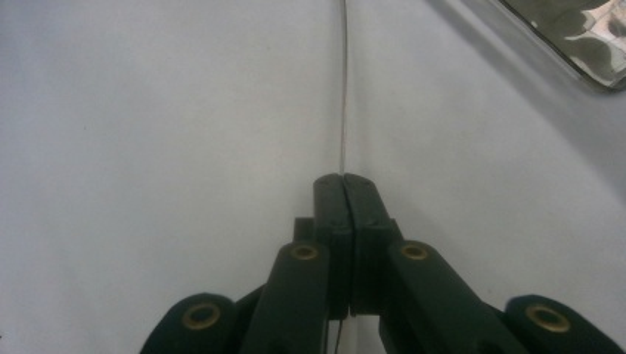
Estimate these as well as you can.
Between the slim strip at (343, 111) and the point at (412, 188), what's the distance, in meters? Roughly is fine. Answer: 0.04 m
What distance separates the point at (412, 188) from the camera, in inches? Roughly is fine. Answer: 5 in
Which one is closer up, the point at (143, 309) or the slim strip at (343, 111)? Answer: the point at (143, 309)
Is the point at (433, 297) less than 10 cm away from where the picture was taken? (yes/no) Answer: yes
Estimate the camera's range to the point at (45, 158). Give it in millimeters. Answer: 133 mm
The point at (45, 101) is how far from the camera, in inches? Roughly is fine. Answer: 6 in
